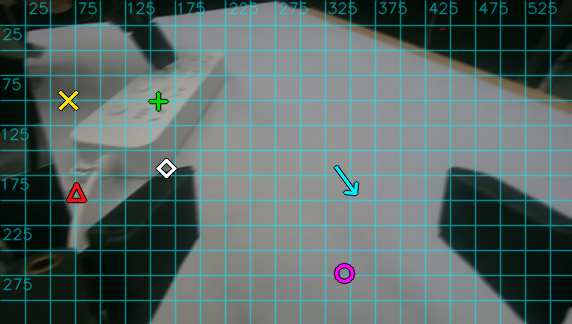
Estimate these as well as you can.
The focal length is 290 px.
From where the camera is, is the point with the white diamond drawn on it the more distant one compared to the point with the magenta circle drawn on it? Yes
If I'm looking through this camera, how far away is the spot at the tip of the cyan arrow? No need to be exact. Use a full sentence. The depth at the spot at the tip of the cyan arrow is 23 cm.
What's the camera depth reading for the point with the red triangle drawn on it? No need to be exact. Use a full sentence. The point with the red triangle drawn on it appears at a camera distance of 21 cm.
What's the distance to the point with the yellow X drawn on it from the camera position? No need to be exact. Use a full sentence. From where the picture was taken, the point with the yellow X drawn on it is about 31 cm away.
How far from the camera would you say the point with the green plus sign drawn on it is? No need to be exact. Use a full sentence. Relative to the camera, the point with the green plus sign drawn on it sits at a depth of 26 cm.
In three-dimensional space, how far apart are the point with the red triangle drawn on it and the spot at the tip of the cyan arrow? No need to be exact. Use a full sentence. The straight-line distance between the point with the red triangle drawn on it and the spot at the tip of the cyan arrow is 21 cm.
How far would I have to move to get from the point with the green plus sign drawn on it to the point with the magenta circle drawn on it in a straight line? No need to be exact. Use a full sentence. A straight line from the point with the green plus sign drawn on it to the point with the magenta circle drawn on it would be 21 cm long.
